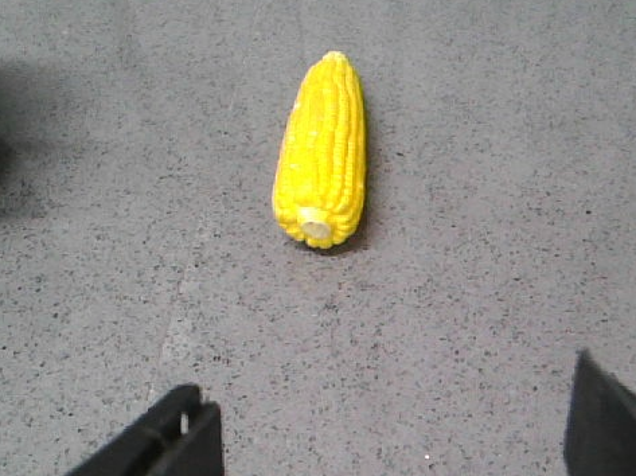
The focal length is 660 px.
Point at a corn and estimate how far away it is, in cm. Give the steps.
Pixel: (318, 196)
Edges: (283, 141), (365, 157)
Apparent size = sqrt((365 - 283)^2 + (157 - 141)^2) = 84 px
Actual size: about 4.9 cm
Distance from the camera = focal length * actual size / apparent size = 660 * 4.9 / 84 = 38.5 cm
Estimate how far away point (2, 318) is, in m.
0.354
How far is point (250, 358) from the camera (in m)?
0.336
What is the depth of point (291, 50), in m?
0.536
